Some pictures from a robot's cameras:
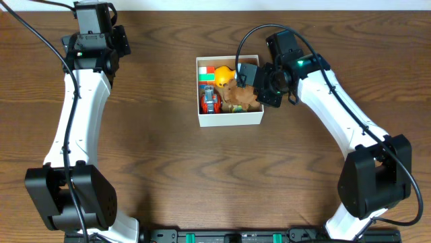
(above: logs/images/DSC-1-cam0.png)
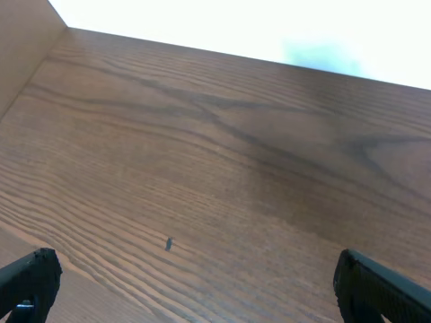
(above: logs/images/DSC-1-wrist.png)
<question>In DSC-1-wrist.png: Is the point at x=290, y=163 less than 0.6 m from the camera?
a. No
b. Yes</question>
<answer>b.</answer>
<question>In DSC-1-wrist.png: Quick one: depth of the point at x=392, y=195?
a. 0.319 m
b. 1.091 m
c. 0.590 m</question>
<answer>a.</answer>
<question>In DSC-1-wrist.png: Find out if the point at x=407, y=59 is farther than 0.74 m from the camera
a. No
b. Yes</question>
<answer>a.</answer>
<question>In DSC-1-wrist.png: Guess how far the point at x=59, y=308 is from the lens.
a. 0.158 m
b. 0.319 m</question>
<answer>b.</answer>
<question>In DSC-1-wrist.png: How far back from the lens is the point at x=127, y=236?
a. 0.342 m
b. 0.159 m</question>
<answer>a.</answer>
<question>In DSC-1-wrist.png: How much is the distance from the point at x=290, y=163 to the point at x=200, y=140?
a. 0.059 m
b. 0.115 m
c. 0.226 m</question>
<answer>b.</answer>
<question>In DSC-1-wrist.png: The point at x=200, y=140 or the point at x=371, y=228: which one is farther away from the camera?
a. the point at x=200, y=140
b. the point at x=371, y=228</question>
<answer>a.</answer>
